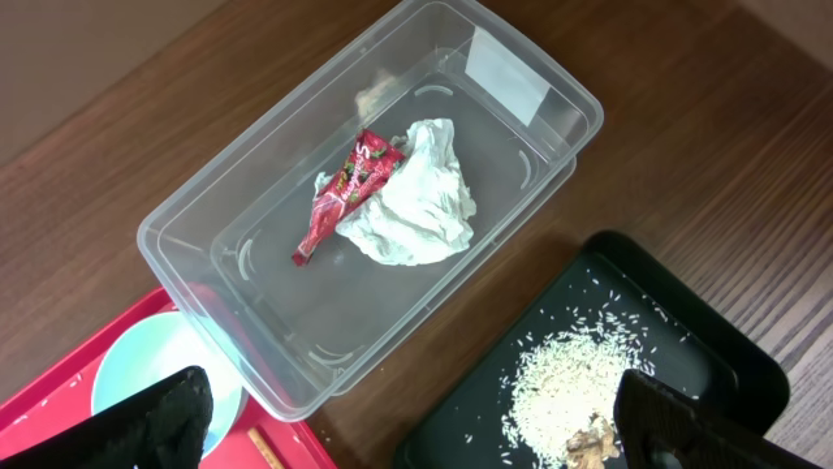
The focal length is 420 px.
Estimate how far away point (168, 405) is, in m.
0.079
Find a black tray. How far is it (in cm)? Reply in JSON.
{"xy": [716, 366], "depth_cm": 36.1}
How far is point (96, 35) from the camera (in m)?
0.476
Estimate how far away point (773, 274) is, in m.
0.378
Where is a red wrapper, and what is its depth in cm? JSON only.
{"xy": [374, 158], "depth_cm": 38.0}
